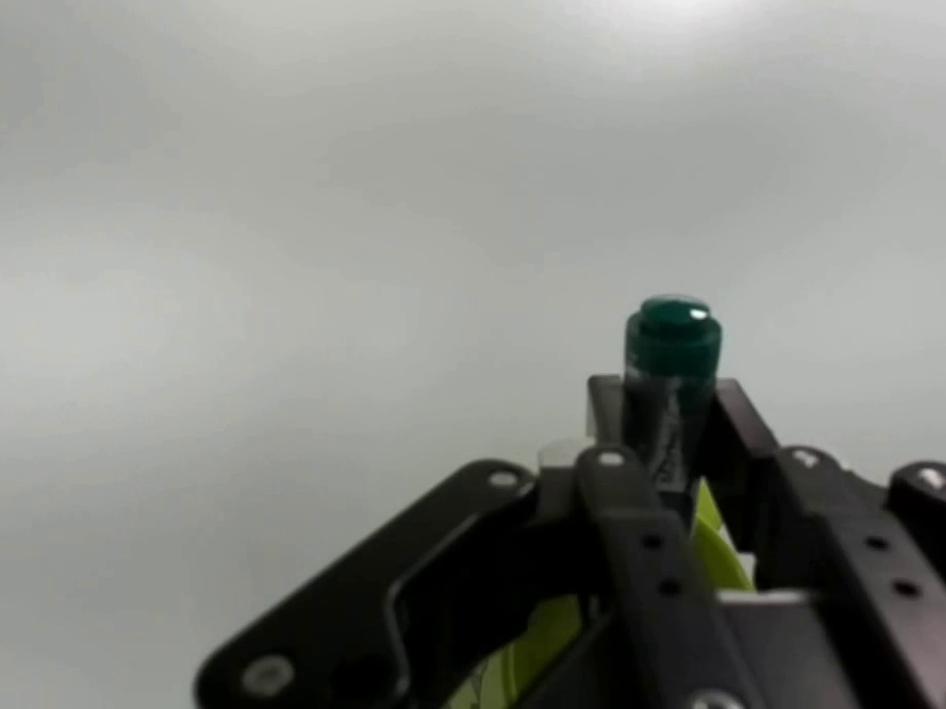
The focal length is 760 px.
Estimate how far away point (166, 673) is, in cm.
23.4
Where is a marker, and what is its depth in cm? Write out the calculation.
Location: (672, 330)
Edge pixels: (624, 401), (708, 412)
Size in pixels = √((708 − 624)² + (412 − 401)²) = 85 px
True size ≈ 1.7 cm
Distance from the camera = focal length × true size / size in pixels = 760 × 1.7 / 85 = 15.2 cm
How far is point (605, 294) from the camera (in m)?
0.356
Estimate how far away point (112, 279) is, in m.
0.259
